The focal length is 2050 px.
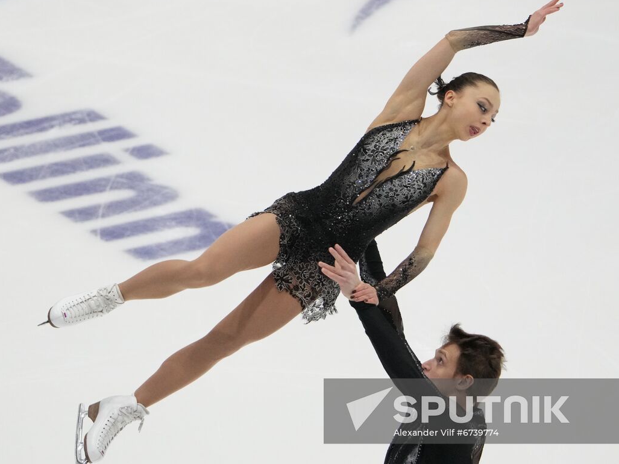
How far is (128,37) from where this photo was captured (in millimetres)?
13284

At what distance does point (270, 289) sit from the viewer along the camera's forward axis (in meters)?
7.94

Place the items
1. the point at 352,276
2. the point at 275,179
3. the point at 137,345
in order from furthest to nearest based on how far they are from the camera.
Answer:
the point at 275,179 > the point at 137,345 > the point at 352,276

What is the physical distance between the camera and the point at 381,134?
803 cm

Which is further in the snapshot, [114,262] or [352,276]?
[114,262]

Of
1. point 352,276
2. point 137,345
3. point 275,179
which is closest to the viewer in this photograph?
point 352,276

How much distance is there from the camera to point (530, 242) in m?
10.6

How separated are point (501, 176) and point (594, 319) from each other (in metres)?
1.75

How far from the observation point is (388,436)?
888cm

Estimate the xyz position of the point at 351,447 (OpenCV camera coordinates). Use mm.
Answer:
(179, 927, 8796)

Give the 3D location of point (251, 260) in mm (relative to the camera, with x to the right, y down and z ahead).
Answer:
(-220, 109, 7764)

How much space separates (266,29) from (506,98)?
1799mm

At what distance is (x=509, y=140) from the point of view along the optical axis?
12.0 metres

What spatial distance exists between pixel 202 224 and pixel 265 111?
159 centimetres

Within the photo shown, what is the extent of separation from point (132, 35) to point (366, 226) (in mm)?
5725

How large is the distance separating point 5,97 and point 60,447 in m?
4.40

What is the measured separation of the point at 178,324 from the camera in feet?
31.6

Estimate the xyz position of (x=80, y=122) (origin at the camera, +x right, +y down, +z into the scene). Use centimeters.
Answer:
(-135, -65, 1209)

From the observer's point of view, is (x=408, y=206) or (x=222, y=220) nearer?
(x=408, y=206)

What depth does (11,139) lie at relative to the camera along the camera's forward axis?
1187 centimetres

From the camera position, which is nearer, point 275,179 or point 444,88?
point 444,88

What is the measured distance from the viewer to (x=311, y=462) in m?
8.57

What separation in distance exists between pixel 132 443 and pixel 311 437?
0.76 m
